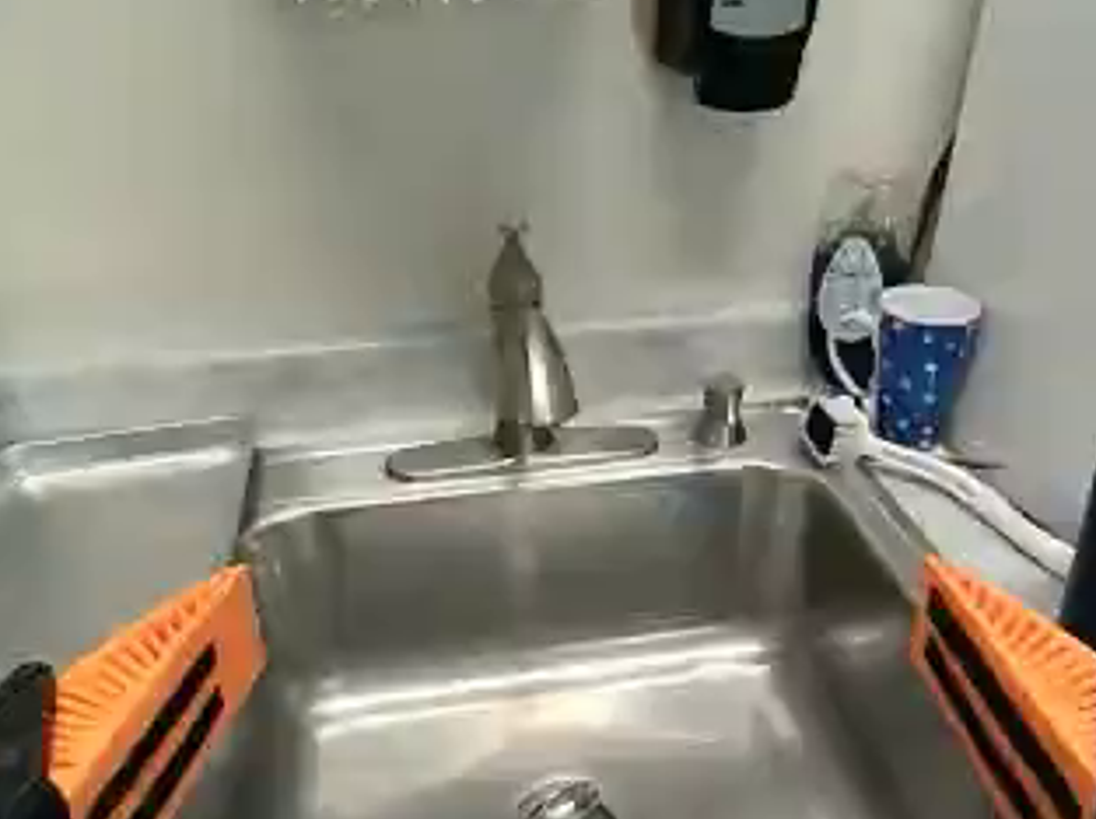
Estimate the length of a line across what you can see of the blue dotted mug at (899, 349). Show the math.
Physical size ≈ 14.1 cm
Edges: (874, 428), (921, 285)
Size in the image = √((921 - 874)² + (428 - 285)²) = 151 px
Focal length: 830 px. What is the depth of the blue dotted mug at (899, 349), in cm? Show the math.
Distance from the camera = focal length · physical size / size in the image = 830 · 14.1 / 151 = 77.5 cm
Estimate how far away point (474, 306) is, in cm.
84.5
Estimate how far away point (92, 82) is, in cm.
67.5
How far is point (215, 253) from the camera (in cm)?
76.8
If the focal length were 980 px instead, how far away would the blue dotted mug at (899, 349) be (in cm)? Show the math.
Distance from the camera = focal length · physical size / size in the image = 980 · 14.1 / 151 = 91.5 cm
